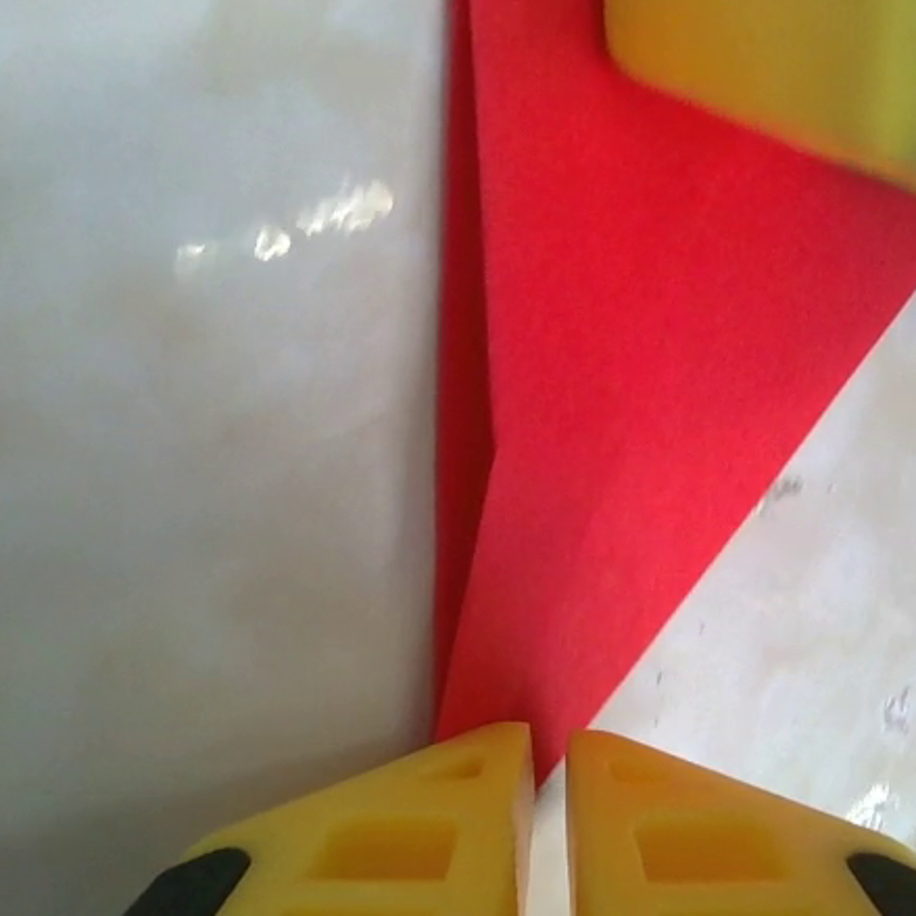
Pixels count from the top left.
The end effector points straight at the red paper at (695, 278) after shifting 1.7 cm to the right and 5.0 cm up.
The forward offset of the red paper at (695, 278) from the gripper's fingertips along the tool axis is 2.7 cm.
